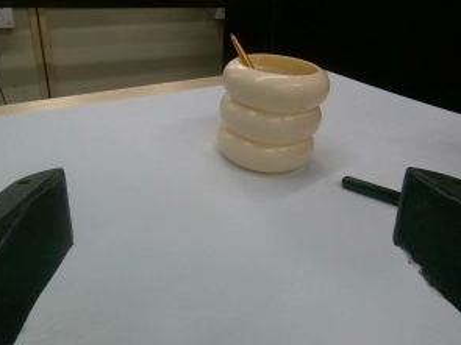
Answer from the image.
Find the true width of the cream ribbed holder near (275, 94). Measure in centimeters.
9.6cm.
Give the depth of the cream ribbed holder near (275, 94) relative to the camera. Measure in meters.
0.294m.
